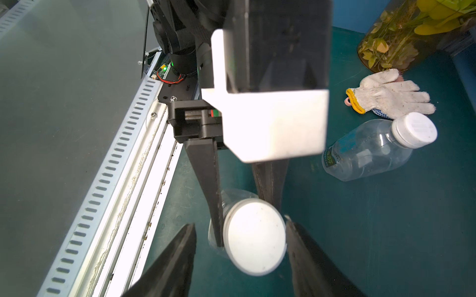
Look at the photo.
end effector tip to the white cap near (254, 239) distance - 0.6 in
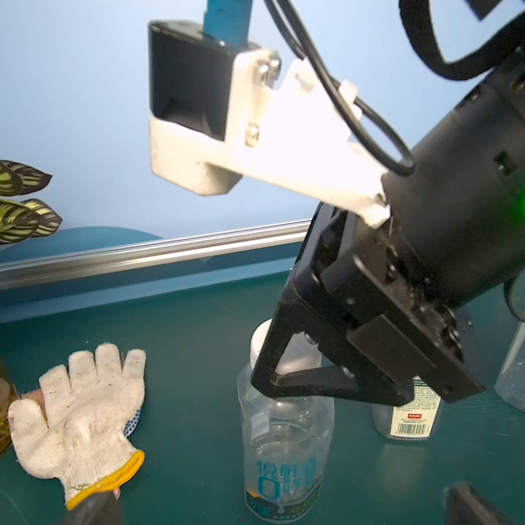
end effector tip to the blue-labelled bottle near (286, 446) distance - 4.4 in
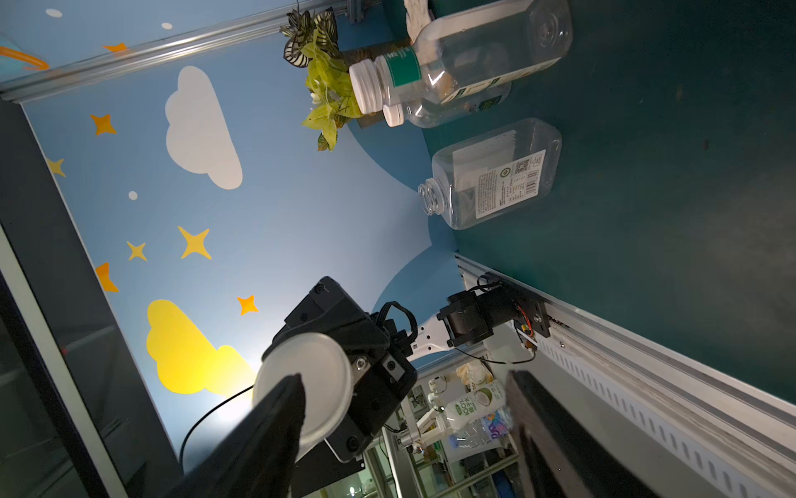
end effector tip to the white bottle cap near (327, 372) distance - 2.4 in
